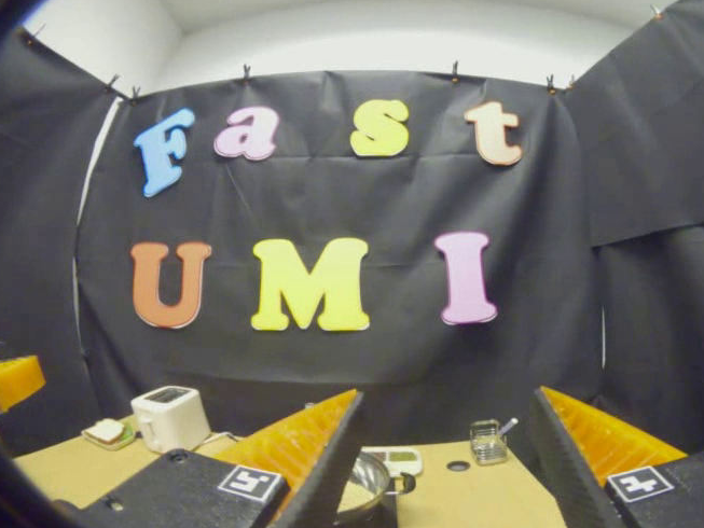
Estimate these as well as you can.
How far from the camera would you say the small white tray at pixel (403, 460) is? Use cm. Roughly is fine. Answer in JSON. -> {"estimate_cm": 70}
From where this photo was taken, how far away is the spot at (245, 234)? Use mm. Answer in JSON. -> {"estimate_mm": 1090}
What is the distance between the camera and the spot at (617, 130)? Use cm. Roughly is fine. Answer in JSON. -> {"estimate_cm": 76}
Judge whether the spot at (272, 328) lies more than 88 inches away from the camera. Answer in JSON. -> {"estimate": false}
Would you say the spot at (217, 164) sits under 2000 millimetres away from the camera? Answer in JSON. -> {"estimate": true}
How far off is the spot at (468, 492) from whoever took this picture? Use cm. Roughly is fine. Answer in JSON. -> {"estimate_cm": 52}
